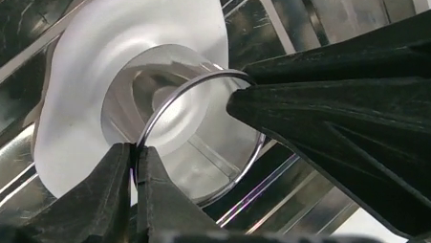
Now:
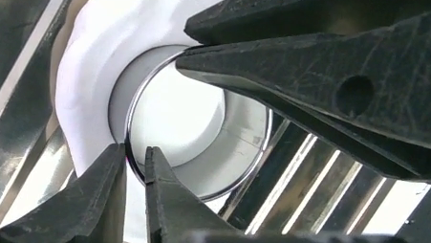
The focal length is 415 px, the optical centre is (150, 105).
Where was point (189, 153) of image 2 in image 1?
hidden
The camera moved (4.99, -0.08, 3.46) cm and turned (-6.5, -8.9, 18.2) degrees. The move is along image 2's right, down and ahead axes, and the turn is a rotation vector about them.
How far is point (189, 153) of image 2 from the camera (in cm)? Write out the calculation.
Same point in image 1: hidden, so can't triangulate
Depth ≈ 17.7 cm
